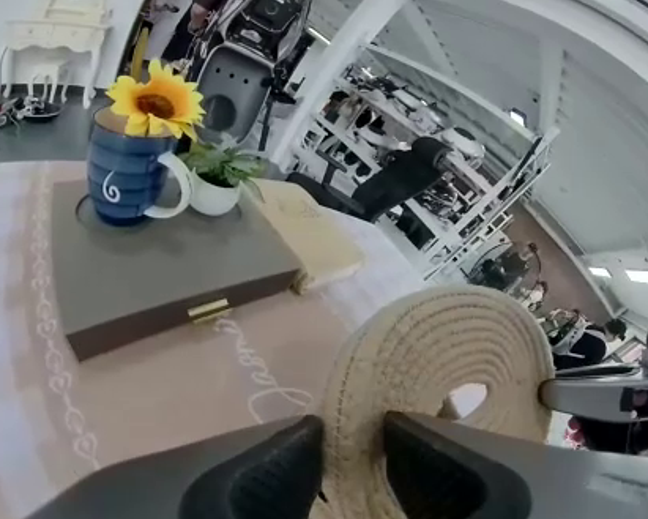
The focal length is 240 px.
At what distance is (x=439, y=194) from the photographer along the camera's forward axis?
168.5cm

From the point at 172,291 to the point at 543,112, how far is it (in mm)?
3506

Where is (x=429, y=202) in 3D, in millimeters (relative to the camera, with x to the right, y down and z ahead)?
(773, -442, 1679)

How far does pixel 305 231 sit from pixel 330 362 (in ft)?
0.656

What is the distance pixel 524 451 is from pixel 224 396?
21.3 centimetres

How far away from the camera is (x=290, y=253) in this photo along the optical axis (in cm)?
30.2

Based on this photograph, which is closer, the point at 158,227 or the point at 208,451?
the point at 208,451

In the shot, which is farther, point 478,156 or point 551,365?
point 478,156

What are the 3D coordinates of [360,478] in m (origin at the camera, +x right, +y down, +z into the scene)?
(0.014, 0.098, 0.080)

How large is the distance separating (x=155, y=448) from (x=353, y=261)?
0.348 m

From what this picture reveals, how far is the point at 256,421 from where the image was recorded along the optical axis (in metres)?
0.178

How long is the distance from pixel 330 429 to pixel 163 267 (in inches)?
7.36

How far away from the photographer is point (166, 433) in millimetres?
136

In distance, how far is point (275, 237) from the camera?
307 mm

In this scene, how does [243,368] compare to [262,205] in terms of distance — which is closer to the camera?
[243,368]

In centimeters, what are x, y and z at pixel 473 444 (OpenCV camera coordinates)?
(4.4, 5.5, 5.0)

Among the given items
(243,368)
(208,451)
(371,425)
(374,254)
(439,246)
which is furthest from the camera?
(439,246)

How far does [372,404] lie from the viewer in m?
0.091

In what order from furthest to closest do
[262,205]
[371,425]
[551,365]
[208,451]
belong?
[262,205] → [551,365] → [371,425] → [208,451]

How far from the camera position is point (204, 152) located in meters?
0.221

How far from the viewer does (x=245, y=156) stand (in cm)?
25.1

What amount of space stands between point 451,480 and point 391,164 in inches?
63.90

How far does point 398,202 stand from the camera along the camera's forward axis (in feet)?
4.092
